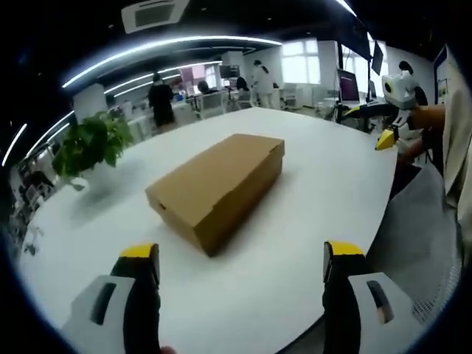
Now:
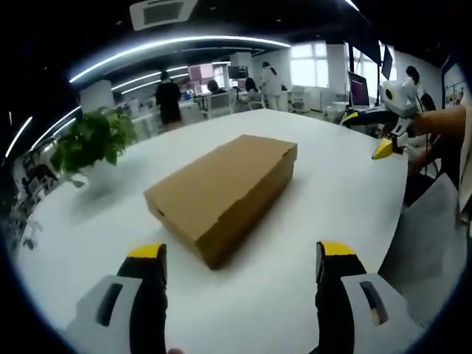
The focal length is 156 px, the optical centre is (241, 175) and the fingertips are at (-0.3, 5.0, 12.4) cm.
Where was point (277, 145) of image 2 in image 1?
[266, 142]
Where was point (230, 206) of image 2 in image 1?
[223, 196]
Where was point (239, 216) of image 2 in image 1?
[231, 208]
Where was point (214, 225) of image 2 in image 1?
[210, 212]
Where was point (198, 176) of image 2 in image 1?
[193, 173]
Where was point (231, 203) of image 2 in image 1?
[224, 193]
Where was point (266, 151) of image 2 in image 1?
[255, 148]
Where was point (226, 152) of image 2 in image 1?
[218, 151]
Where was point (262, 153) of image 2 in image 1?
[252, 149]
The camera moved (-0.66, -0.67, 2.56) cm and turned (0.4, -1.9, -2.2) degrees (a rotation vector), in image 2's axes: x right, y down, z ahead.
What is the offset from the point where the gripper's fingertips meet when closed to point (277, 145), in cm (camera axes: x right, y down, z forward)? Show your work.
In image 1: (266, 142)
Lens distortion: small
Corrected for the turn = (266, 142) rotated by (-0.4, 1.9, 2.2) degrees = (273, 144)
Parallax in x = 273 - 277 = -4 px, too small to triangulate
Depth ~ 33.6 cm
Right of the camera ~ 7.9 cm
Down from the camera ~ -6.7 cm
From the fingertips = (right, down, depth) - fingertips = (7.9, -6.7, 33.6) - (-0.3, 5.0, 12.4) = (8.2, -11.7, 21.2) cm
Would the fingertips close on that exact spot? no
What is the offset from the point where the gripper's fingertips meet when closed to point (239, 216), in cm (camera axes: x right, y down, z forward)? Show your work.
In image 1: (231, 208)
Lens distortion: small
Corrected for the turn = (231, 208) rotated by (-0.4, 1.9, 2.2) degrees = (235, 209)
Parallax in y = 209 - 216 = -7 px, too small to triangulate
Depth ~ 21.6 cm
Right of the camera = (x - centre x) * depth / focal length = (239 - 241) * 21.6 / 156 = -0.3 cm
Down from the camera = (y - centre y) * depth / focal length = (216 - 175) * 21.6 / 156 = 5.7 cm
From the fingertips = (right, down, depth) - fingertips = (-0.3, 5.7, 21.6) - (-0.3, 5.0, 12.4) = (0.0, 0.7, 9.2) cm
Would the fingertips close on that exact spot? no
